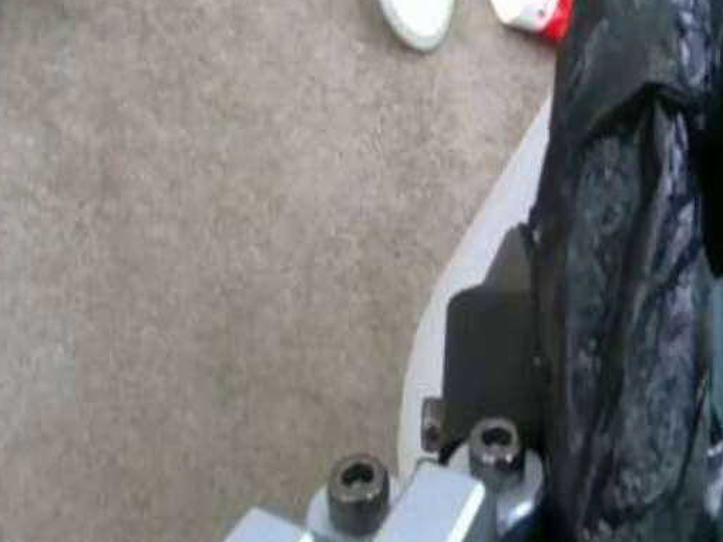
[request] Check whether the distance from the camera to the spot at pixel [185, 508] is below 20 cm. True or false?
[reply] False
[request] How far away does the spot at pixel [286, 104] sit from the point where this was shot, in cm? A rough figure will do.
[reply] 51 cm
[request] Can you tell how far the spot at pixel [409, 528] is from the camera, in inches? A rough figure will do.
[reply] 3 in
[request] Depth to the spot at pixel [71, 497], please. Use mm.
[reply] 380 mm
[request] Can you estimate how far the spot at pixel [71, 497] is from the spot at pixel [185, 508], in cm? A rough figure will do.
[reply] 5 cm
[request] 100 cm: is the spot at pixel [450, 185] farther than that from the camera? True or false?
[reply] False
